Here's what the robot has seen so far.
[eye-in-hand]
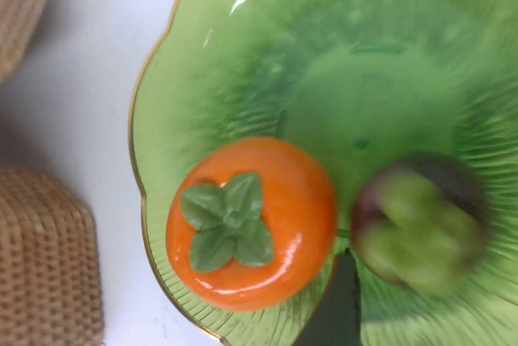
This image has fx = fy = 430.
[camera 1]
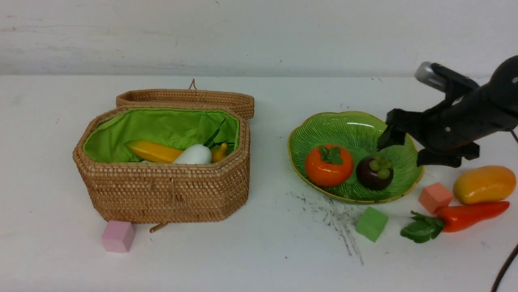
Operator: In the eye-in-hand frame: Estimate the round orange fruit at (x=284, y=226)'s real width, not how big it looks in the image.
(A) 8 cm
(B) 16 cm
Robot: (A)
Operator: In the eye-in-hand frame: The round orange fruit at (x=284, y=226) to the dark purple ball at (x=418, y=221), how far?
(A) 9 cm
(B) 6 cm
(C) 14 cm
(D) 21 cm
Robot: (B)
